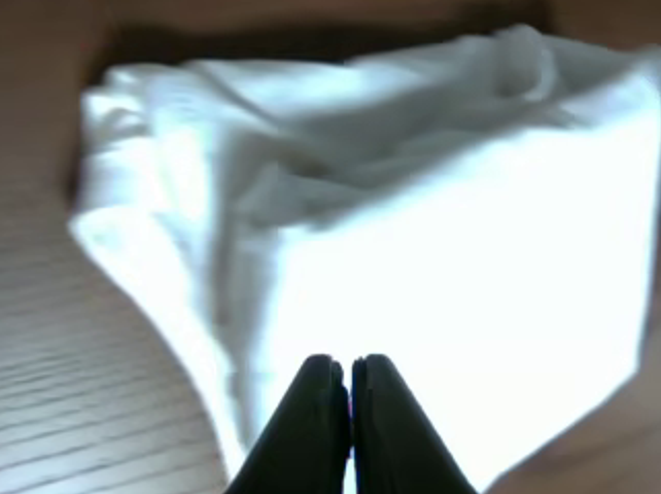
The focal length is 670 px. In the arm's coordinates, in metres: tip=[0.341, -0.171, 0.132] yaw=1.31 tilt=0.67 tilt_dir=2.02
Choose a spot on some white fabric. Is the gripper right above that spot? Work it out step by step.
White fabric: pixel (392, 204)
Spot straight below the gripper: (128, 245)
Gap right in the picture ≈ 0.062 m
Gap up in the picture ≈ 0.015 m
Picture right, in the arm's axes = (cos(yaw), sin(yaw)) = (cos(1.31), sin(1.31)) = (0.258, 0.966)
Picture up, in the arm's axes = (-sin(yaw), cos(yaw)) = (-0.966, 0.258)
Move = gap right · picture right + gap up · picture up = 0.062 · (0.258, 0.966) + 0.015 · (-0.966, 0.258) = (0.002, 0.064) m
Target = tip + move = (0.341, -0.171) + (0.002, 0.064) = (0.343, -0.107) m
Distance to move = √(0.002² + 0.064²) = 0.064 m
Lined up (within 0.02 m)? 0.064 ≥ 0.02, so no
